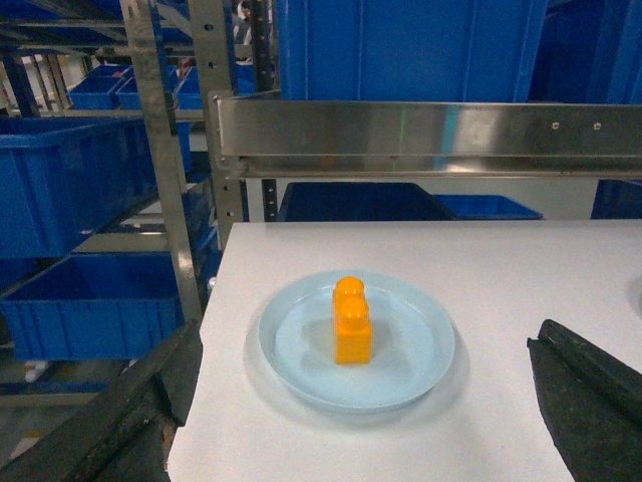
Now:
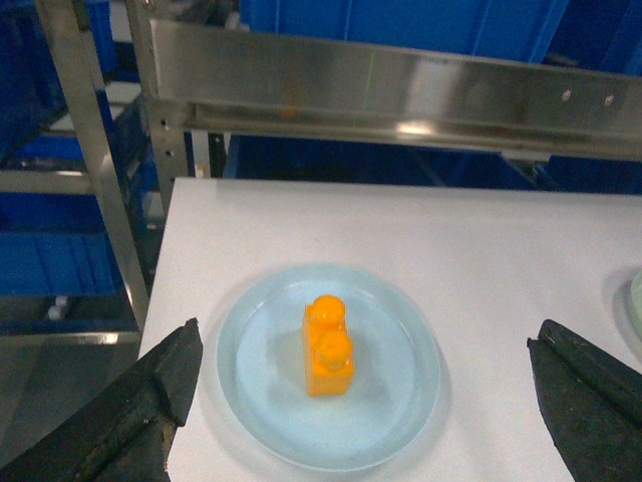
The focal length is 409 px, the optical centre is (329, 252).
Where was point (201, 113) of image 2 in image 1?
[253, 168]
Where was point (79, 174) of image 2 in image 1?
[159, 233]
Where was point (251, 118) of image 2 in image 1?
[292, 168]
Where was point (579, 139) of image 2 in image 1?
[582, 164]
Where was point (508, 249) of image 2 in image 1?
[527, 263]
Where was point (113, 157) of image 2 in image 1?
[187, 221]
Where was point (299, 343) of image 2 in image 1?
[329, 328]
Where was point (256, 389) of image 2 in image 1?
[291, 358]
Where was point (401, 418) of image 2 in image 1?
[420, 381]
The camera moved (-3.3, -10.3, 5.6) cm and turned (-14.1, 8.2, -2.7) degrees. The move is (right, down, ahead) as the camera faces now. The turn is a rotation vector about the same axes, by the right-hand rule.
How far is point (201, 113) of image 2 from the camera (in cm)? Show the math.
Match in image 1: (253, 168)
Lens distortion: small
Without the rotation = (253, 168) rotated by (14.1, -8.2, 2.7) degrees = (187, 43)
Parallax in y = 43 − 113 = -70 px
Pixels from centre = 43 − 252 = -209 px
Depth = (focal length × move down − pixels from centre × move ahead) ÷ parallax = (409 × (-10.3) − (-209) × 5.6) ÷ (-70) = (-4212.7 − (-1170.4)) ÷ (-70) = -3042.3 ÷ (-70) = 43.5 cm
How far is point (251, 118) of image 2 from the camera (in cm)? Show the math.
Match in image 1: (292, 168)
Lens distortion: small
Without the rotation = (292, 168) rotated by (14.1, -8.2, 2.7) degrees = (233, 48)
Parallax in y = 48 − 118 = -70 px
Pixels from centre = 48 − 252 = -204 px
Depth = (focal length × move down − pixels from centre × move ahead) ÷ parallax = (409 × (-10.3) − (-204) × 5.6) ÷ (-70) = (-4212.7 − (-1142.4)) ÷ (-70) = -3070.3 ÷ (-70) = 43.9 cm
